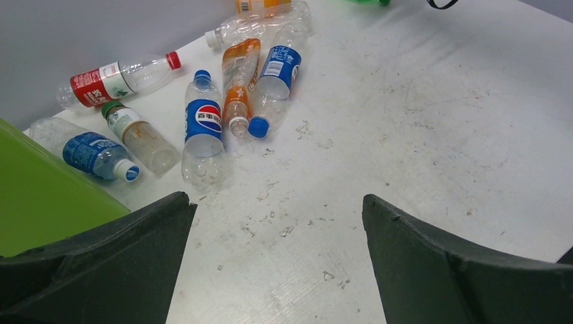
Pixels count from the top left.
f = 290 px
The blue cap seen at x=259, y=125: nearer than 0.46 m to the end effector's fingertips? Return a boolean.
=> true
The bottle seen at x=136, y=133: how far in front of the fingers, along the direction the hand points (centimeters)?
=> Still 24.5 cm.
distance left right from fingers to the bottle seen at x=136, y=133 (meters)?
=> About 0.232 m to the left, I think.
